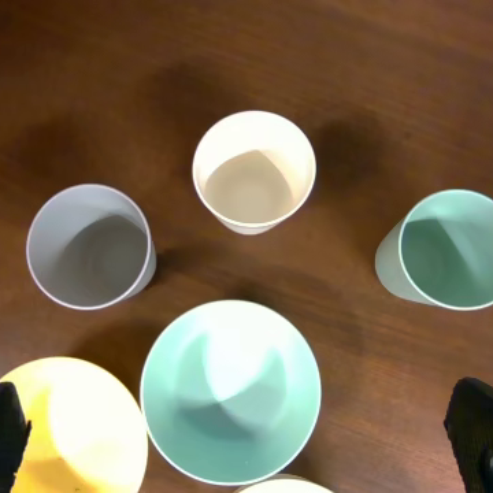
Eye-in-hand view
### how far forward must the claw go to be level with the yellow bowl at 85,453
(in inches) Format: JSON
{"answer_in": 6}

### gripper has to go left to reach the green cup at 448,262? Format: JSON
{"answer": false}

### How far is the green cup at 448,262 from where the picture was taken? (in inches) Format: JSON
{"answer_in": 14}

